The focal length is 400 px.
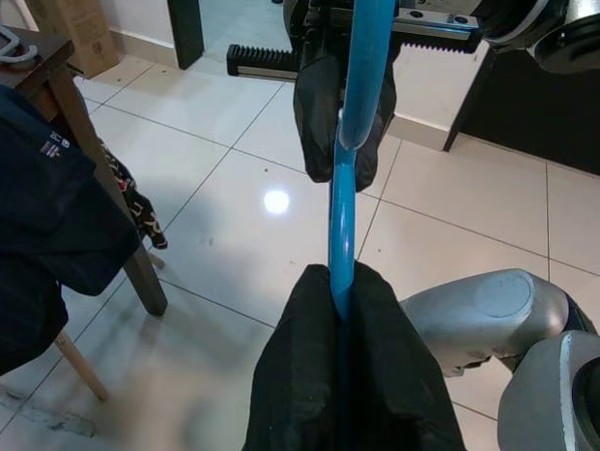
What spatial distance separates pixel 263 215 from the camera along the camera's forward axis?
120.4 centimetres

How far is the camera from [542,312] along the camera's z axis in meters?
0.353

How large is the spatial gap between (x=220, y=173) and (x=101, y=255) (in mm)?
785

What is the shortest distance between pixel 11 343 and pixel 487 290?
0.524m

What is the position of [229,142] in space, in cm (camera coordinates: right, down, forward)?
(-24.6, -28.8, 138.4)

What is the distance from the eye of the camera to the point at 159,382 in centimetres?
90.0

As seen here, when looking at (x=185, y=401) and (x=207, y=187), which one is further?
(x=207, y=187)

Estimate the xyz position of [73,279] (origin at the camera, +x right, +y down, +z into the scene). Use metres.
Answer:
(-0.284, 0.068, 0.497)

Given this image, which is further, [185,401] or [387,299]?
[185,401]

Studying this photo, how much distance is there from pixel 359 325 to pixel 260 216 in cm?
113.6

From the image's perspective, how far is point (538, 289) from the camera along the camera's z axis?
1.195 ft

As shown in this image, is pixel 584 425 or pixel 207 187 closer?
pixel 584 425

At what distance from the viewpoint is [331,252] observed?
8.9 centimetres

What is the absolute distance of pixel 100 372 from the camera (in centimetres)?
89.7

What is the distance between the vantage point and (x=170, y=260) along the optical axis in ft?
3.557

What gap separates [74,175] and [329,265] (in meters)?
0.434

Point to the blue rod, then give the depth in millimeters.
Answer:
[343,216], 93 millimeters

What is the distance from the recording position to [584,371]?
276mm
